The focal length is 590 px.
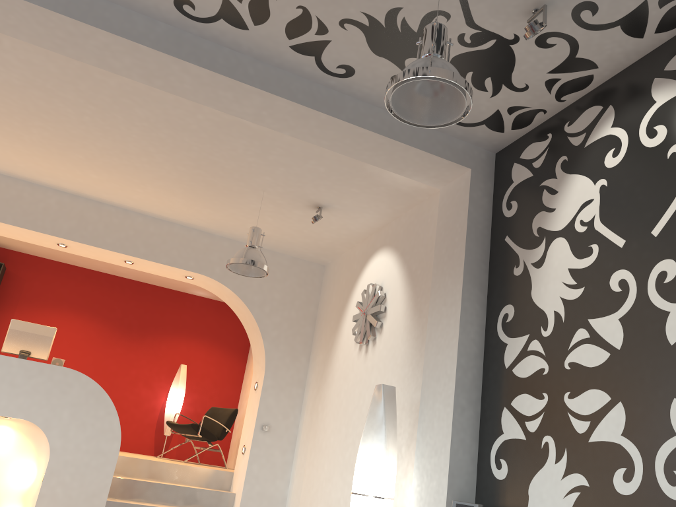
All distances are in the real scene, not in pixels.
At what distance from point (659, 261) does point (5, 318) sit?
27.5ft

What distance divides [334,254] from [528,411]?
12.4 feet

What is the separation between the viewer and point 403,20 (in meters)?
3.19

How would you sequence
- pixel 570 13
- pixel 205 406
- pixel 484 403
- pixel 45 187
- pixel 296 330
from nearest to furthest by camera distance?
pixel 570 13, pixel 484 403, pixel 45 187, pixel 296 330, pixel 205 406

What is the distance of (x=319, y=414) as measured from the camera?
605 centimetres

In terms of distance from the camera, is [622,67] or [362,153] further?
[362,153]

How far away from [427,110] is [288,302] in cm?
445

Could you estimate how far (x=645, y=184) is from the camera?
9.62ft

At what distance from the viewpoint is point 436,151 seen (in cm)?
408

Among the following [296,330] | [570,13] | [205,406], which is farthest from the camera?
[205,406]

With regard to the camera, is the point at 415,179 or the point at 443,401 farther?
the point at 415,179

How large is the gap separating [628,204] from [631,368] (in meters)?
0.85

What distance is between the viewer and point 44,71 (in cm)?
416

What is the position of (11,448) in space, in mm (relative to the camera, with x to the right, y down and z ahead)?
(-3220, 1924, 5775)

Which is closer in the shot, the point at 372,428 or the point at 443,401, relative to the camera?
the point at 443,401

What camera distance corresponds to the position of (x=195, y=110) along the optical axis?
4.35 meters

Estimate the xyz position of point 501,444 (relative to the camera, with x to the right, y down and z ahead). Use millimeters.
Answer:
(947, 1108, 3393)

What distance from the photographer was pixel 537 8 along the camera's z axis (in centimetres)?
298

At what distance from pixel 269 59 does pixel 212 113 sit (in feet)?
2.85

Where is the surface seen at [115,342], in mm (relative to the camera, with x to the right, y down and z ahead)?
(-3351, 1336, 8806)

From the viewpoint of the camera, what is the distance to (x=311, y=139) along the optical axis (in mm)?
4107

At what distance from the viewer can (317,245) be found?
260 inches

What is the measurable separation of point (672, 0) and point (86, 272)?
8.30m
